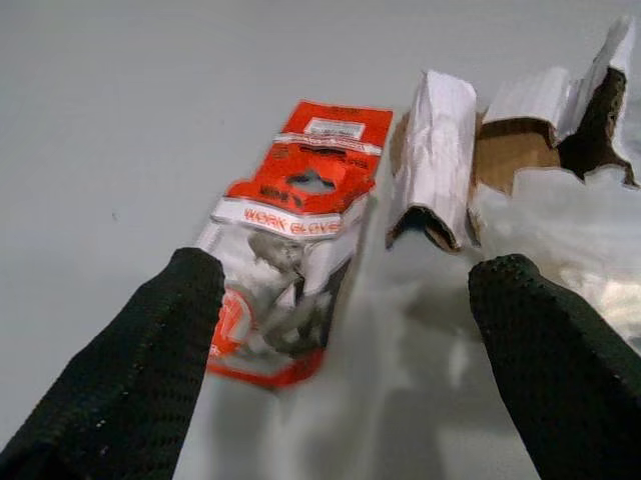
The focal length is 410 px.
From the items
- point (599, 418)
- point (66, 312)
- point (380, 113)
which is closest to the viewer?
point (599, 418)

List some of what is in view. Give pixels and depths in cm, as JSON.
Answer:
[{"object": "red glove package", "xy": [291, 250], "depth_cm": 15.8}]

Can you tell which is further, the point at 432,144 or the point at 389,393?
the point at 432,144

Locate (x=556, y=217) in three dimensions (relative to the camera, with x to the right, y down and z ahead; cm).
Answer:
(7.4, -0.5, 12.4)

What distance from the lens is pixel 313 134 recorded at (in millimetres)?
214

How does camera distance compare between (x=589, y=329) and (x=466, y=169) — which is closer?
(x=589, y=329)

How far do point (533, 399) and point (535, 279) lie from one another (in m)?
0.023

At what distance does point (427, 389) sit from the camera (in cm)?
12.3

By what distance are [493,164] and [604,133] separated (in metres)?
0.040

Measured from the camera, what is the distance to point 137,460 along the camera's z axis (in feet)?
0.198

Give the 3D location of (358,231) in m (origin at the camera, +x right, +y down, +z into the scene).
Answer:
(0.016, -0.001, 0.164)

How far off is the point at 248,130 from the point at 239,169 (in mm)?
34

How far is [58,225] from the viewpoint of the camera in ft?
0.607

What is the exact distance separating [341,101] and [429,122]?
77 millimetres

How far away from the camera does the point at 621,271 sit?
0.336 feet

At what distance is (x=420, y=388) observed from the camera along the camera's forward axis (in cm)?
12.4

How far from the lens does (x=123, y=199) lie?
19.3cm

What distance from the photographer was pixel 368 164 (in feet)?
0.639
